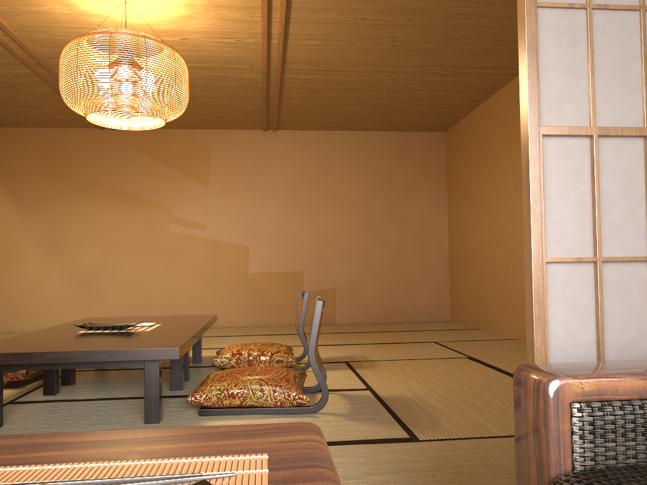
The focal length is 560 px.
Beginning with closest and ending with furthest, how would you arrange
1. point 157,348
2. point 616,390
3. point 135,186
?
point 616,390
point 157,348
point 135,186

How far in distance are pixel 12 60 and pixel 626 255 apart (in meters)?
4.83

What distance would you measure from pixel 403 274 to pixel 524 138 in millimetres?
6045

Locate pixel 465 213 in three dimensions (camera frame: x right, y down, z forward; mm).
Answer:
(1701, -487, 6716)

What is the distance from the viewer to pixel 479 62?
493cm

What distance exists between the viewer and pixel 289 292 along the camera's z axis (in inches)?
280

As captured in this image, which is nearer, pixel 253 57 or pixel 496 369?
pixel 496 369

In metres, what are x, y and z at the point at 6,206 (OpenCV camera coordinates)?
(-3.84, -0.57, 6.80)

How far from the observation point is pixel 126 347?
8.28 ft

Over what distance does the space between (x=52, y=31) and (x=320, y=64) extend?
6.95ft

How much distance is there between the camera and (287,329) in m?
6.61

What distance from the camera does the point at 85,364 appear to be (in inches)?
101

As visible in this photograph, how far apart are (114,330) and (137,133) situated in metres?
4.33

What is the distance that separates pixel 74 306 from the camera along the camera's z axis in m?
6.84

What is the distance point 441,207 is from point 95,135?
4.47m

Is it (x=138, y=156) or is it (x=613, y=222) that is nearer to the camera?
(x=613, y=222)

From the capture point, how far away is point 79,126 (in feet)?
22.5

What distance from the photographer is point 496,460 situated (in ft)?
6.55

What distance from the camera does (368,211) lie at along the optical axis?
7.26 meters

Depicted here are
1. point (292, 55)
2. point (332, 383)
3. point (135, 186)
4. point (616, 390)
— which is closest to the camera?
point (616, 390)

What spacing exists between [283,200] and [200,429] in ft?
21.5

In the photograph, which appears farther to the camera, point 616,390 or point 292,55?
point 292,55

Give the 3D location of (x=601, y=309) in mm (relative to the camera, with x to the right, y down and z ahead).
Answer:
(632, 126, 1273)
